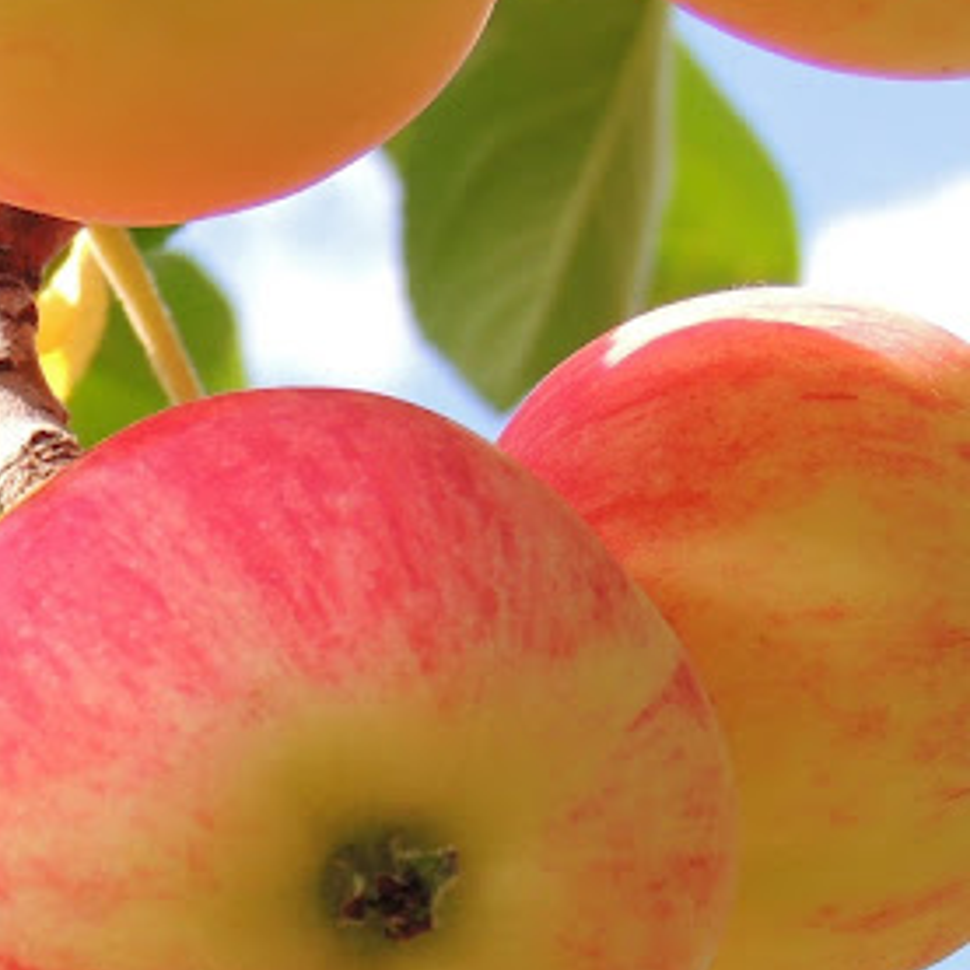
Question: Please tell me whether the leaf stem at (x=145, y=309) or the yellow-green apple at (x=309, y=803) is farther from the camera.
Answer: leaf stem

